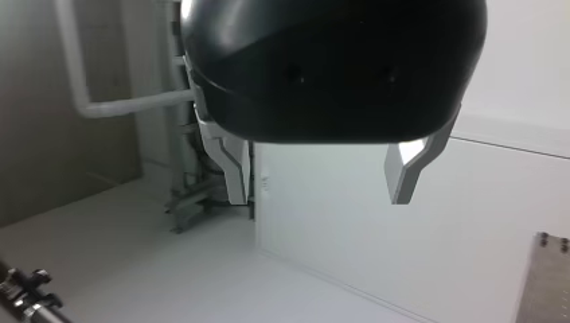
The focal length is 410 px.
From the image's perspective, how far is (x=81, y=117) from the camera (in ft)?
7.11

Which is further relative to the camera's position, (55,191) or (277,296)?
(55,191)

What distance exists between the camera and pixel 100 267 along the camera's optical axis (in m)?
1.69

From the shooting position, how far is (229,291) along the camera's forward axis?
1.57 metres

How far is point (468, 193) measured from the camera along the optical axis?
4.040 feet

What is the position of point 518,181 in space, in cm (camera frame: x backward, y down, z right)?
(-114.2, 1.9, 63.6)

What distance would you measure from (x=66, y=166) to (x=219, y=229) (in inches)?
35.58

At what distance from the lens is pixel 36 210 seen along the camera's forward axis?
6.833 ft

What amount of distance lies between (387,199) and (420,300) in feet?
1.25

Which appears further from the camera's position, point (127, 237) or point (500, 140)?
point (127, 237)

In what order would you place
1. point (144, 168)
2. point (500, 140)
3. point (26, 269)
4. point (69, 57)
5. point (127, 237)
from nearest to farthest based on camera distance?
point (500, 140) → point (69, 57) → point (26, 269) → point (127, 237) → point (144, 168)

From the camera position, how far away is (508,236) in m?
1.20

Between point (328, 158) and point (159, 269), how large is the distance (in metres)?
0.84

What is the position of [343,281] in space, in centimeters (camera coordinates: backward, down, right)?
(-161.1, 42.4, 21.2)

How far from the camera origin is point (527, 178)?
1.13 m

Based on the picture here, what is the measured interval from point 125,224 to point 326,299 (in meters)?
1.08

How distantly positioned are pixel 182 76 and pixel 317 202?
823 mm

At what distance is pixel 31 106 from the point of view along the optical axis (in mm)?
1956

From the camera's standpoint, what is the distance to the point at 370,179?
1.41 meters

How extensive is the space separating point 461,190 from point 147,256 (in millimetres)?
1290

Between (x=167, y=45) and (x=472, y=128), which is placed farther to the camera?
(x=167, y=45)

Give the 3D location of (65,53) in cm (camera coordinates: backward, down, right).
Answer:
(-138.4, -40.8, -75.8)

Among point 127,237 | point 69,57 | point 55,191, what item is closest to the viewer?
point 69,57
